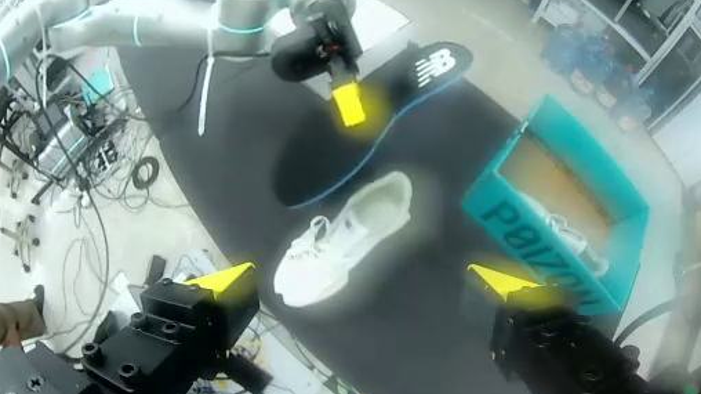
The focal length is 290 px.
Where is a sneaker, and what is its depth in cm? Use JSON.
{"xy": [348, 235], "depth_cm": 39.4}
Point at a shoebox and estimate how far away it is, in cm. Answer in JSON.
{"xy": [560, 203], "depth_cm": 58.1}
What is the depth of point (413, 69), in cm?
29.7
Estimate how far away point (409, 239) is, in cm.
53.3
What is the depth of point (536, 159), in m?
0.626
